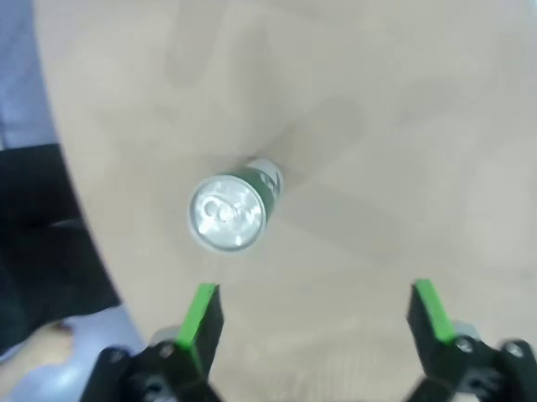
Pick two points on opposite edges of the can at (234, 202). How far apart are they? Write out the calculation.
Physical size ≈ 5.0 cm
Edges: (198, 185), (269, 218)
Size in pixels = √((269 − 198)² + (218 − 185)²) = 78 px
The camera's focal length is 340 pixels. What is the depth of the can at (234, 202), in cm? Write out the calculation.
Depth = focal length × physical size / size in pixels = 340 × 5.0 / 78 = 21.8 cm
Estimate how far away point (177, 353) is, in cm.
9.1
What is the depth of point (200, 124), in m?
0.328
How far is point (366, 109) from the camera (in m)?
0.318
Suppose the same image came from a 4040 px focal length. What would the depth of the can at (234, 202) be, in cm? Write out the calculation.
Depth = focal length × physical size / size in pixels = 4040 × 5.0 / 78 = 259.0 cm
